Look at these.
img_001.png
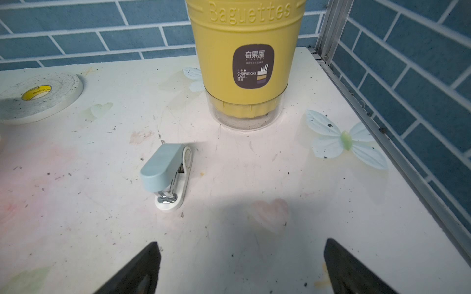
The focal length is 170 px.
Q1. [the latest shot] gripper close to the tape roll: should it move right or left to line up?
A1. Left

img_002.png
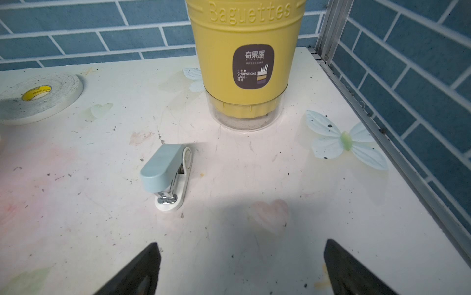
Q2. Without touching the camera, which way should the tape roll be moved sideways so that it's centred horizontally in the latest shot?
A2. Right

